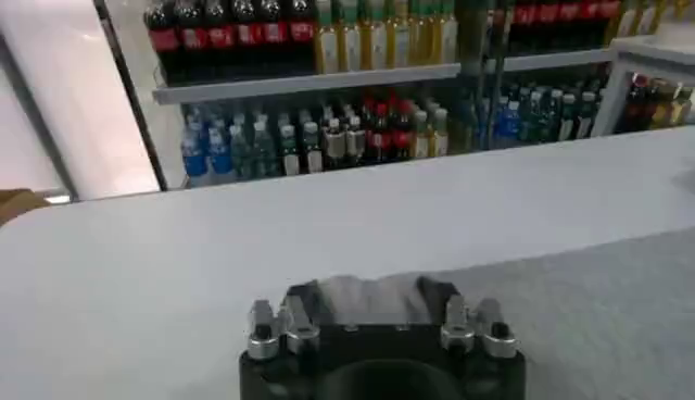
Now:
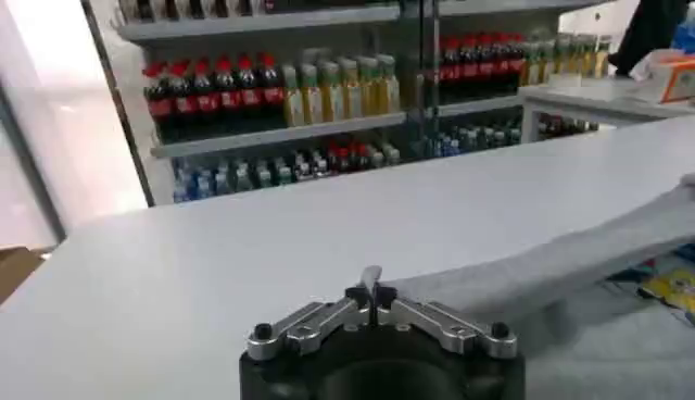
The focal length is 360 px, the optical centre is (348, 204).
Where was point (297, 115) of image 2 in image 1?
[329, 59]
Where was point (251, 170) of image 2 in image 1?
[271, 123]
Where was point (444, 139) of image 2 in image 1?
[501, 100]
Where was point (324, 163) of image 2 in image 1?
[357, 120]
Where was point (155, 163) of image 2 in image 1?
[160, 108]
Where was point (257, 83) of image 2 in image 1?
[283, 14]
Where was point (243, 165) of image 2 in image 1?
[262, 117]
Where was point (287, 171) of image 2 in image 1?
[313, 127]
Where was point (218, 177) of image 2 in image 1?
[233, 130]
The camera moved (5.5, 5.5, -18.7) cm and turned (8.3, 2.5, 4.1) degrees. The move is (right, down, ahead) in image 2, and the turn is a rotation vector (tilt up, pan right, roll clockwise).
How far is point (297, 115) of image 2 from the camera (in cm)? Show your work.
Same point in image 1: (329, 59)
Lens distortion: small
Corrected for the turn = (329, 59) rotated by (-8.3, -2.5, -4.1) degrees = (306, 118)
Shift in x = 306 − 297 = 9 px, too small to triangulate
Depth ≈ 125.4 cm
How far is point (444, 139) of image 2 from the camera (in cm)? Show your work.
Same point in image 1: (501, 100)
Lens distortion: small
Corrected for the turn = (501, 100) rotated by (-8.3, -2.5, -4.1) degrees = (473, 146)
Shift in x = 473 − 444 = 29 px
Pixels from centre = 473 − 348 = 125 px
Depth = (focal length × move right − pixels from centre × move ahead) ÷ shift = (360 × 5.5 − 125 × (-18.7)) ÷ 29 = (1980 − (-2337.5)) ÷ 29 = 4317.5 ÷ 29 = 148.9 cm
